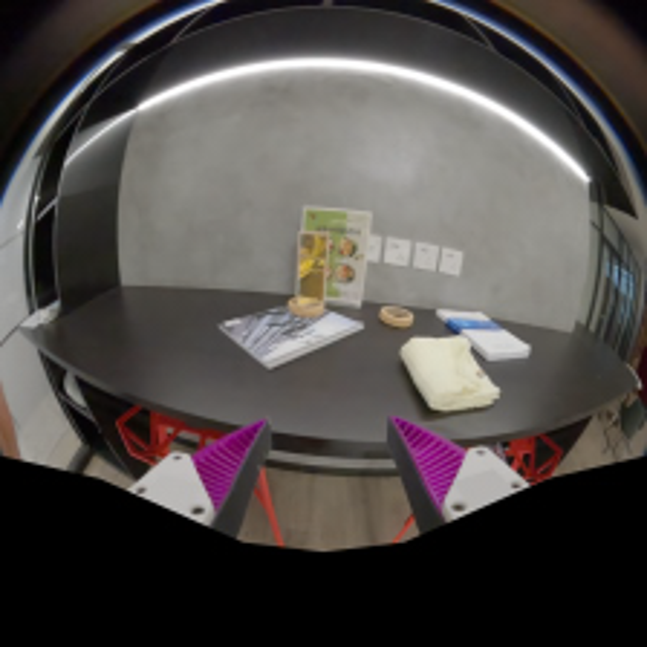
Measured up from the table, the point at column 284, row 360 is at 0.0 centimetres.
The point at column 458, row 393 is 2.9 centimetres above the table.
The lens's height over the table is 27.7 centimetres.
